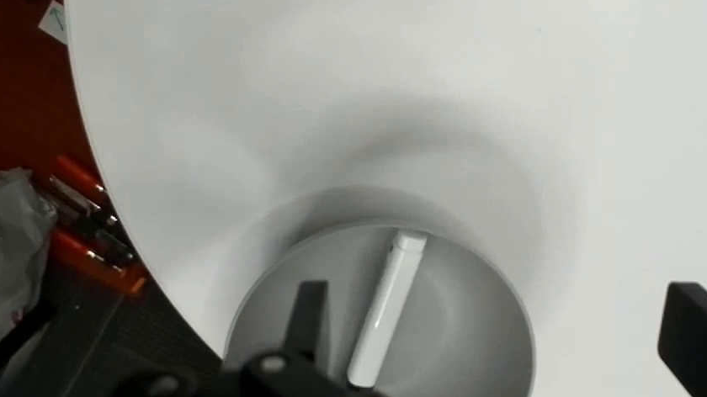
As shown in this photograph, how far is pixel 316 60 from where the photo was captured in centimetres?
35.6

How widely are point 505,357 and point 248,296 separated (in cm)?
16.2

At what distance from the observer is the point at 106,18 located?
34.5 cm

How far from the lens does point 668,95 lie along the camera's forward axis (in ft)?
1.216

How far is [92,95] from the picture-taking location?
0.353 metres

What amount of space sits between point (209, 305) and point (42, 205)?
0.809 m

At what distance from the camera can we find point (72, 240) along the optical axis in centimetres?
116.3

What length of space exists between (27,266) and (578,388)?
91.8cm

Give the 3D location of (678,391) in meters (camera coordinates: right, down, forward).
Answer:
(0.232, 0.138, 0.426)

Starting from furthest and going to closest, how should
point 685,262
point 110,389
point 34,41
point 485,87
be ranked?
point 110,389 > point 34,41 > point 685,262 > point 485,87

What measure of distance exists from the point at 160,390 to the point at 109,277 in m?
1.220

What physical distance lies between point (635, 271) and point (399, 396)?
17.7 centimetres

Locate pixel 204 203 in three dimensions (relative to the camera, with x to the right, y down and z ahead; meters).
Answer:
(-0.088, 0.003, 0.373)

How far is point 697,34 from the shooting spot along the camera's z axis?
0.362 m

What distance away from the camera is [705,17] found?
1.182 feet

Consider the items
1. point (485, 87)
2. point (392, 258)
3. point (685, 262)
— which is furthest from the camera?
point (685, 262)

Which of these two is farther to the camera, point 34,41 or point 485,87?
point 34,41

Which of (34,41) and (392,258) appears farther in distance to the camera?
(34,41)

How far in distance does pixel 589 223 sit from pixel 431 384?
0.482 feet

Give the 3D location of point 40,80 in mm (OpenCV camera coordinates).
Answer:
(-527, -198, 1079)

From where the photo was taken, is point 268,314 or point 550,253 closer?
point 268,314

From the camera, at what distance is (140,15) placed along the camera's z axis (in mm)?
346

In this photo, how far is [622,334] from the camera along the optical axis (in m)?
0.411
